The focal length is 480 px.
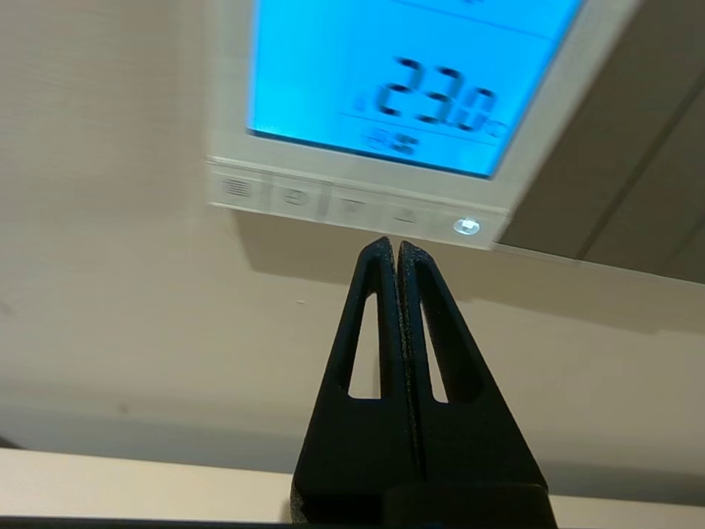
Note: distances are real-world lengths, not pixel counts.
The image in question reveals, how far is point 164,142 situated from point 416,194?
7.6 centimetres

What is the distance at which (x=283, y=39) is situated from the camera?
105 millimetres

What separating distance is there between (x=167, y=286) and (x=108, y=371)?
0.081 meters

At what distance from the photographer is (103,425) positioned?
11.08 inches

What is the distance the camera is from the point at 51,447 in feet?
1.003

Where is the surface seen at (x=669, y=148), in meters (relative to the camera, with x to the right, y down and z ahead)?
(0.084, -0.031, 0.125)

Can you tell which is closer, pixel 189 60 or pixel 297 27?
pixel 297 27

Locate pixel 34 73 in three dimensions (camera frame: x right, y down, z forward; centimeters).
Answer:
(-8.5, -5.1, 12.7)

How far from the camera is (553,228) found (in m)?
0.145

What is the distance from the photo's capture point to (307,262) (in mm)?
178

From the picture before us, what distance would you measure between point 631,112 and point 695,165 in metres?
0.028

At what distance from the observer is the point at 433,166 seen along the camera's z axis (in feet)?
0.419

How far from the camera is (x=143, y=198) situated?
15.7 cm

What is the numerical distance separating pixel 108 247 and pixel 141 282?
20mm

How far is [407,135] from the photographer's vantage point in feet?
0.399

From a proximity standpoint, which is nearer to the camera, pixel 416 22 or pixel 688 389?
pixel 416 22

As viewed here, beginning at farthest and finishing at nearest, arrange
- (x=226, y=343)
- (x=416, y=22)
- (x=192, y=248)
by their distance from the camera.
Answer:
(x=226, y=343) > (x=192, y=248) > (x=416, y=22)
